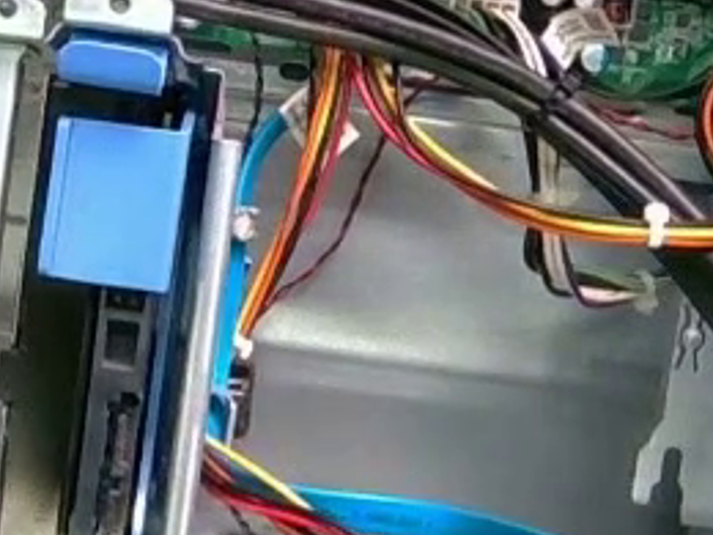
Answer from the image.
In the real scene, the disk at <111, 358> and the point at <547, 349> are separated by 0.193 m, point to point.
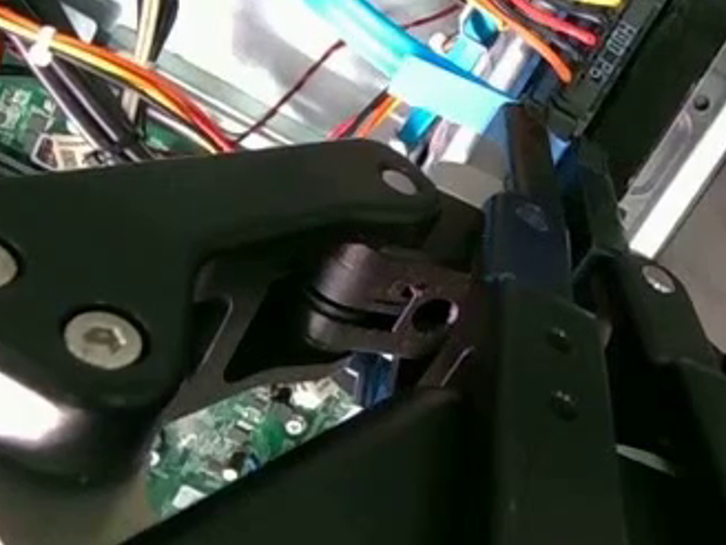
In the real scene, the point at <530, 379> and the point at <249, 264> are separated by 0.032 m, point to point.
